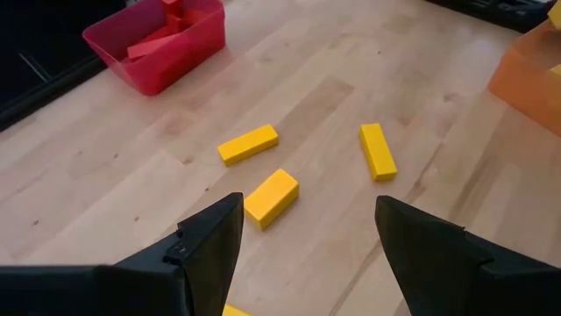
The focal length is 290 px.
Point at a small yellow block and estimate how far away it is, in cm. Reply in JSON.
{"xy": [252, 143], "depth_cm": 35.7}
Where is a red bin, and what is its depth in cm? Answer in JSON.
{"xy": [151, 73], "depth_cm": 39.9}
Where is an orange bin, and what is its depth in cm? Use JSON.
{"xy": [524, 83], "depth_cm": 36.6}
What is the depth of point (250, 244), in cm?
30.3
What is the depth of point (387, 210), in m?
0.095
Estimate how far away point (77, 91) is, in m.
0.440
